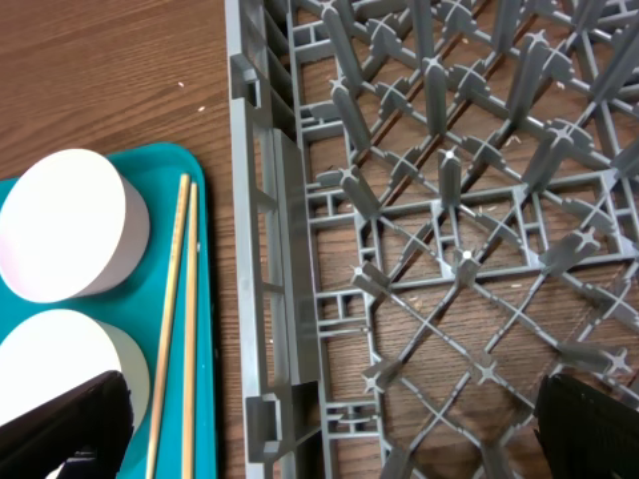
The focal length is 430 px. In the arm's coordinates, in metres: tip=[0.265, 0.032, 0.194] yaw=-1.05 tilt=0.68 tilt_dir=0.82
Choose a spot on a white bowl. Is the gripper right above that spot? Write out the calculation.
White bowl: pixel (73, 218)
Going straight down, the gripper lands at: (405, 353)
Error right in the image ≈ -0.267 m
Error up in the image ≈ 0.102 m
Image right, in the arm's axes = (cos(yaw), sin(yaw)) = (cos(-1.05), sin(-1.05)) = (0.498, -0.867)
Image up, in the arm's axes = (-sin(yaw), cos(yaw)) = (0.867, 0.498)
Move = error right * image right + error up * image up = -0.267 * (0.498, -0.867) + 0.102 * (0.867, 0.498) = (-0.045, 0.282) m
Target = tip + move = (0.265, 0.032) + (-0.045, 0.282) = (0.220, 0.314) m
Distance to move = sqrt((-0.045)^2 + 0.282^2) = 0.286 m
Lined up (within 0.02 m)? 0.286 >= 0.02, so no
